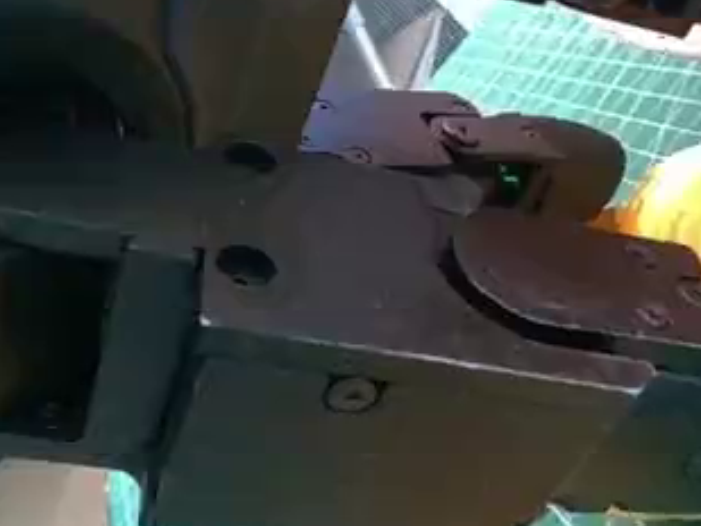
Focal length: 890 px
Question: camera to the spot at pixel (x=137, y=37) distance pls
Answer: 6.4 cm

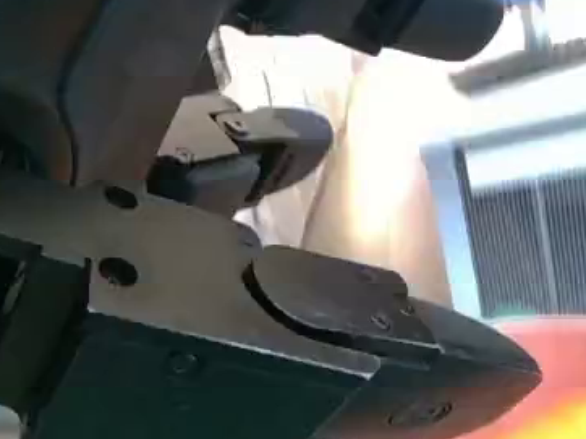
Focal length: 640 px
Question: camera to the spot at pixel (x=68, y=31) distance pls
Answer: 6.1 cm

